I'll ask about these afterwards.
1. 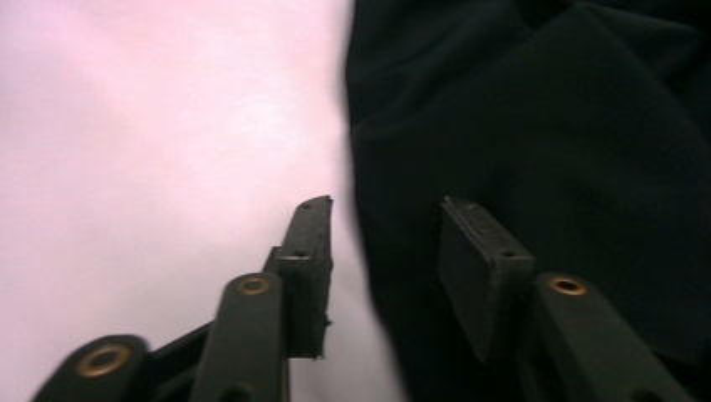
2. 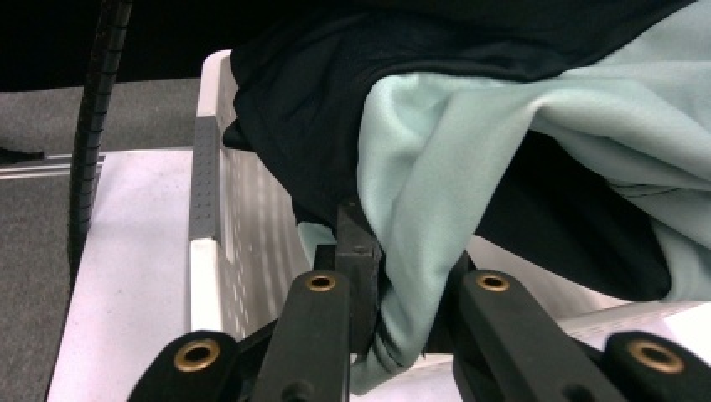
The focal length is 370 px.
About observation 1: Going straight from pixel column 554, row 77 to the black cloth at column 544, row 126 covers 1.5cm.
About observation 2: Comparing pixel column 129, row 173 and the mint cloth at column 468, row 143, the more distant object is pixel column 129, row 173.
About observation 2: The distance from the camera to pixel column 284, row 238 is 25.1cm.
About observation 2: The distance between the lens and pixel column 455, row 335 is 7.6cm.
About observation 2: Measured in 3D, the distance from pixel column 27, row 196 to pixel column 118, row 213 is 103.5cm.
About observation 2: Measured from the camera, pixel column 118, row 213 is 24.7cm away.
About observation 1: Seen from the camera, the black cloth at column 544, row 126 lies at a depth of 10.2cm.
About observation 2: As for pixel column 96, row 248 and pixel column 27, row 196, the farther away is pixel column 27, row 196.
